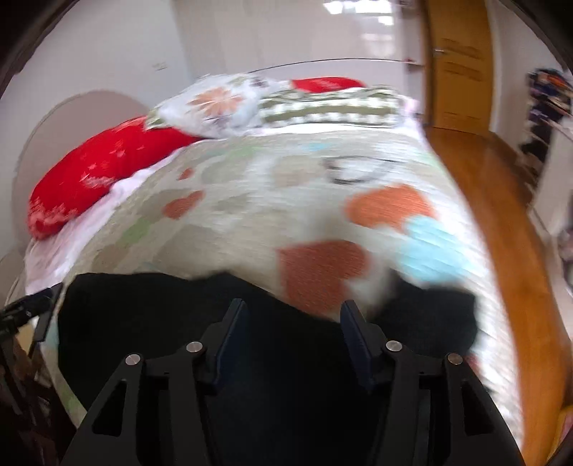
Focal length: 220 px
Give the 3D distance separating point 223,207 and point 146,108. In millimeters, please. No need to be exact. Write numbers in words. One thousand nine hundred eighty-three millimetres
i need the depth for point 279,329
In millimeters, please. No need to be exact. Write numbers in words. One hundred fifty-nine millimetres
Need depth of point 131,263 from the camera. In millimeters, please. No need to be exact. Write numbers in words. Two hundred eighty millimetres
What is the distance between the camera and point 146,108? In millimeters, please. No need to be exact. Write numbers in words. One thousand three hundred sixty-three millimetres
